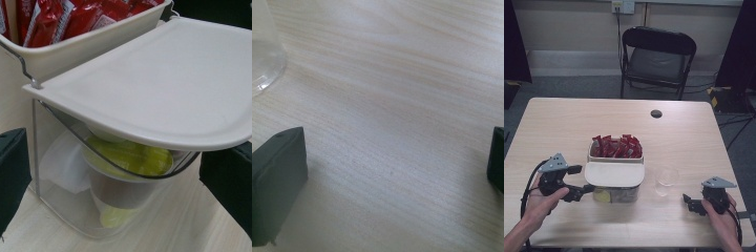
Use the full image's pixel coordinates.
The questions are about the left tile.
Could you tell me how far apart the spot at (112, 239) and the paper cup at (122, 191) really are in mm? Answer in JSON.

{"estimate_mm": 91}

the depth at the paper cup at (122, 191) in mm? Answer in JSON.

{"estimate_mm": 120}

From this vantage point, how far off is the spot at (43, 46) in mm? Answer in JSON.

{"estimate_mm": 113}

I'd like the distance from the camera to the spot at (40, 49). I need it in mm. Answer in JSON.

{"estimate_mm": 100}

